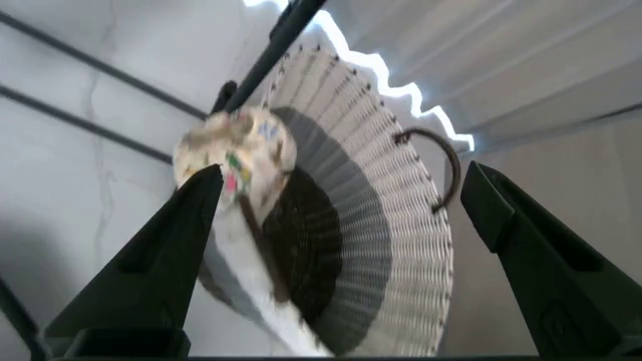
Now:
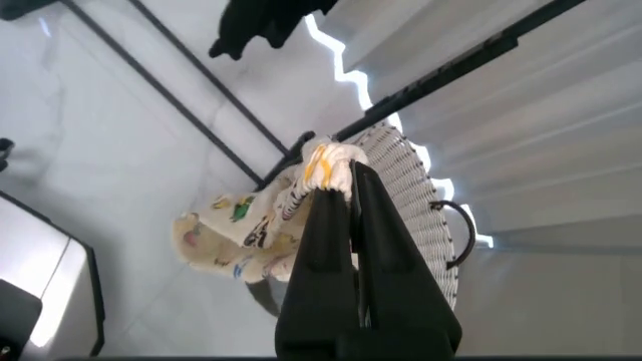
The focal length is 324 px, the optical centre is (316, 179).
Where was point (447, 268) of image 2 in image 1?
[433, 212]
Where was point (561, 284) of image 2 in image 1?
[555, 166]
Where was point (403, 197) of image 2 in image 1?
[358, 137]
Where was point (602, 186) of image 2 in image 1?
[588, 43]
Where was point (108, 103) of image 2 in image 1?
out of view
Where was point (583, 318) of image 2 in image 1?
[585, 197]
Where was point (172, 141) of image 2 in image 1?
[40, 154]
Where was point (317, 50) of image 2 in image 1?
out of view
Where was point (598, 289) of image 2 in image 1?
[596, 162]
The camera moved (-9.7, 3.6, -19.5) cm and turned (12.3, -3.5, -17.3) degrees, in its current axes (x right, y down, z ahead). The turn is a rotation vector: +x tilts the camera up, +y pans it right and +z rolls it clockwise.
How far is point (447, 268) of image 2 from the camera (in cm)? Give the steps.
In image 1: (433, 212)
Lens distortion: small
With the camera's turn undone = (433, 212) rotated by (-12.3, 3.5, 17.3) degrees = (436, 326)
Disparity in y = 326 − 268 = 58 px
Pixels from centre = 326 − 179 = 147 px
Depth = (focal length × move down − pixels from centre × move ahead) ÷ disparity = (324 × 3.6 − 147 × (-19.5)) ÷ 58 = (1166.4 − (-2866.5)) ÷ 58 = 4032.9 ÷ 58 = 69.5 cm
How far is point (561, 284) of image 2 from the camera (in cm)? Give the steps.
In image 1: (555, 166)
Lens distortion: small
With the camera's turn undone = (555, 166) rotated by (-12.3, 3.5, 17.3) degrees = (579, 318)
Disparity in y = 318 − 284 = 34 px
Pixels from centre = 318 − 179 = 139 px
Depth = (focal length × move down − pixels from centre × move ahead) ÷ disparity = (324 × 3.6 − 139 × (-19.5)) ÷ 34 = (1166.4 − (-2710.5)) ÷ 34 = 3876.9 ÷ 34 = 114.0 cm
